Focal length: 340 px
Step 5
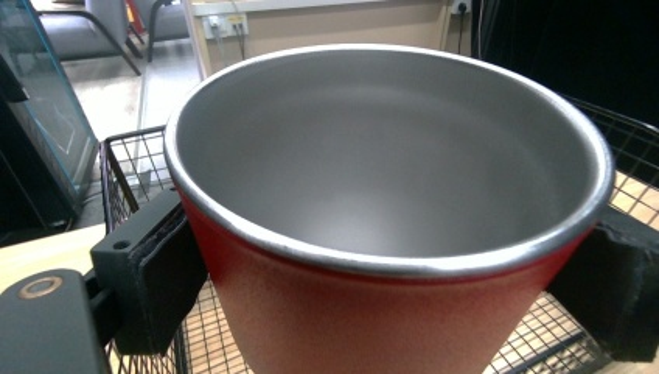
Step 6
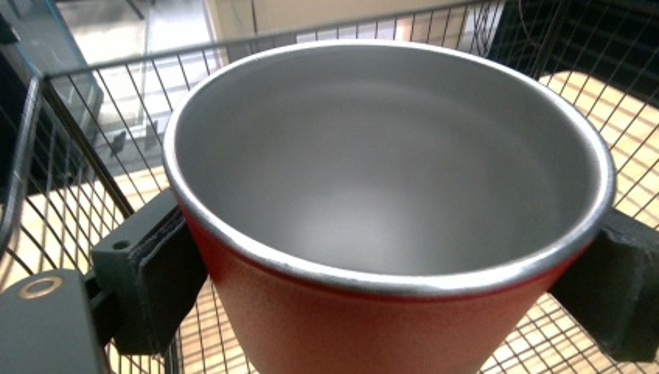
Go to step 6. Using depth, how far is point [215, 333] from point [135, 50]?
2.37 m

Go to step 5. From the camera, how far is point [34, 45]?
1.33 m

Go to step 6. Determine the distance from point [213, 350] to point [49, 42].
1.58 m

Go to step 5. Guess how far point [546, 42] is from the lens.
0.70 m

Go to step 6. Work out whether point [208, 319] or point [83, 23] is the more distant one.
point [83, 23]

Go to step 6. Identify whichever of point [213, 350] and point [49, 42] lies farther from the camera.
point [49, 42]

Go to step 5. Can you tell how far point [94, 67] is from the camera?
2.79 m

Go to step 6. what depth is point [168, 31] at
2.31 m

